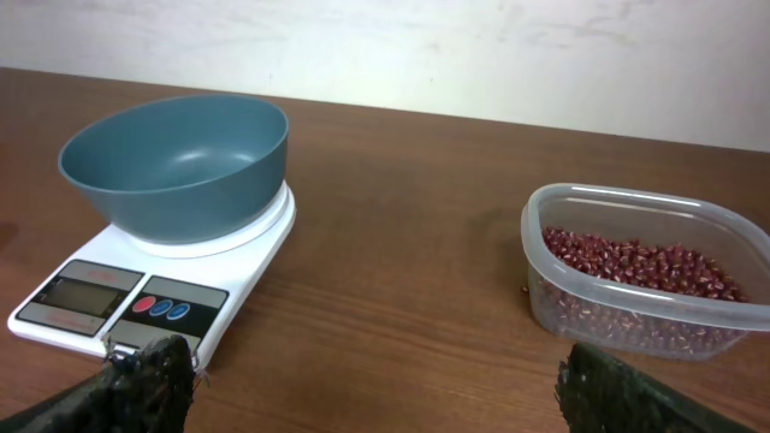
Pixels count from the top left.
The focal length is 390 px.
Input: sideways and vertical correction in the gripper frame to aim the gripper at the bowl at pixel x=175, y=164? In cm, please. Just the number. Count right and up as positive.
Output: -20.3, -4.0
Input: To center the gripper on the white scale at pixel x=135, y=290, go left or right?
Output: left
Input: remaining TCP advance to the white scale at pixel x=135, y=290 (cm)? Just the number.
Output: 16.8
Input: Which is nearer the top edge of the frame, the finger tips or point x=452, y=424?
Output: the finger tips
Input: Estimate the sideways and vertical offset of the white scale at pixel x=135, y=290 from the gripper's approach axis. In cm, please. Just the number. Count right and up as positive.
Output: -18.5, -10.0
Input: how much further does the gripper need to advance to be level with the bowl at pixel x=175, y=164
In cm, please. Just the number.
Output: 29.2
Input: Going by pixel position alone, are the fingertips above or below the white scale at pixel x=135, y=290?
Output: below
